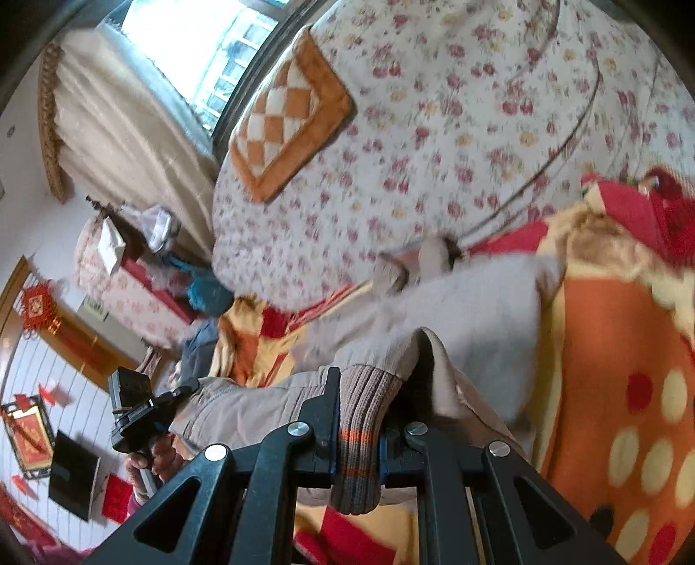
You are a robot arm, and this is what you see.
Query: How far is the surface at (140, 236) from me, looking through this camera?
A) 111.9 centimeters
B) 54.2 centimeters
Result: A
Query: depth check: the surface at (135, 309) vs the surface at (349, 185), which is farther
A) the surface at (135, 309)
B) the surface at (349, 185)
Result: A
Query: What's the depth of the surface at (433, 208) in this frame?
A) 73.3 centimeters
B) 40.2 centimeters
Result: B
Query: From the surface at (336, 84), how far is the surface at (140, 236)?
A) 270.3 centimeters
B) 136.6 centimeters
Result: B
Query: Report the depth value at the surface at (471, 103).
A) 15.2 centimeters
B) 7.9 centimeters
C) 29.1 centimeters
D) 55.8 centimeters
Result: C
